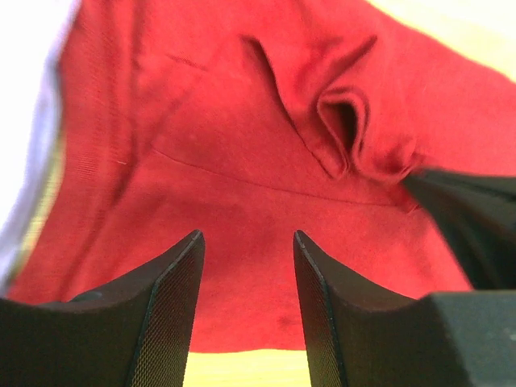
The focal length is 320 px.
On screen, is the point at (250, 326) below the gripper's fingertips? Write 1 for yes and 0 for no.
1
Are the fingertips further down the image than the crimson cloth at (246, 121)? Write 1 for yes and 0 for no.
1
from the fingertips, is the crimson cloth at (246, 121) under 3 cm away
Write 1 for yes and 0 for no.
0
